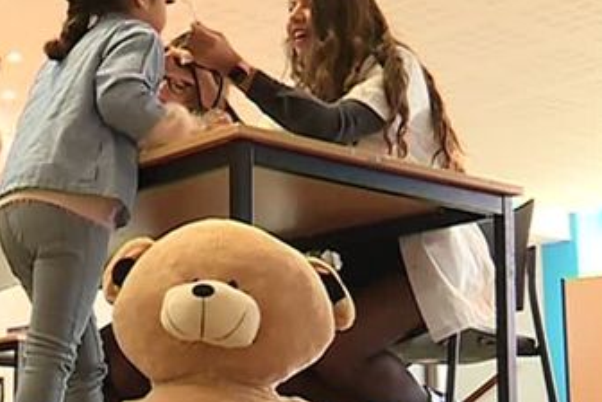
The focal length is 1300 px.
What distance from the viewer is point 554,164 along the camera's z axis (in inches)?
257

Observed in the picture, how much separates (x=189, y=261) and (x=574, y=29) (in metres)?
3.43

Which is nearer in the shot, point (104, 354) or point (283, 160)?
point (283, 160)

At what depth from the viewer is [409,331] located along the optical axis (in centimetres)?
189

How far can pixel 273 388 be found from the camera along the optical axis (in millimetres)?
1395

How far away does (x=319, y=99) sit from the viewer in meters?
1.89

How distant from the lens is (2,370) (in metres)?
4.95

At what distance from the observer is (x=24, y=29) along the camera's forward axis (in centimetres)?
452

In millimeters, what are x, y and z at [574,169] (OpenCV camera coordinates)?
(1387, -159, 6662)

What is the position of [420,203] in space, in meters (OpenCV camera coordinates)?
(0.16, 0.00, 1.81)

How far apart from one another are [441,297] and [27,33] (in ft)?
9.97

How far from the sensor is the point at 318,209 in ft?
5.95

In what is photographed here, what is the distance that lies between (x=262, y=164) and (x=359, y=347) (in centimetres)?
44

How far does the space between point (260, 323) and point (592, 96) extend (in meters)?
4.23

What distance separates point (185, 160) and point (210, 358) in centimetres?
35

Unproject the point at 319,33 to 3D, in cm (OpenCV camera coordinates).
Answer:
(3, -25, 195)

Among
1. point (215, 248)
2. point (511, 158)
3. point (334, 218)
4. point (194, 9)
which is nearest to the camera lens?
point (215, 248)

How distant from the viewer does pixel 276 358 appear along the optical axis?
133 cm

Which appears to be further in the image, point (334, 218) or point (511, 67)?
point (511, 67)

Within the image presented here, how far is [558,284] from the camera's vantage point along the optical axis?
7.92m

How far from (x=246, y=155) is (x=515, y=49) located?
3406mm

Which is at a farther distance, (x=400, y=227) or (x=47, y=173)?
(x=400, y=227)

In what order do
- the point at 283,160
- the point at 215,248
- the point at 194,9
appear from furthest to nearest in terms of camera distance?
the point at 194,9 > the point at 283,160 > the point at 215,248
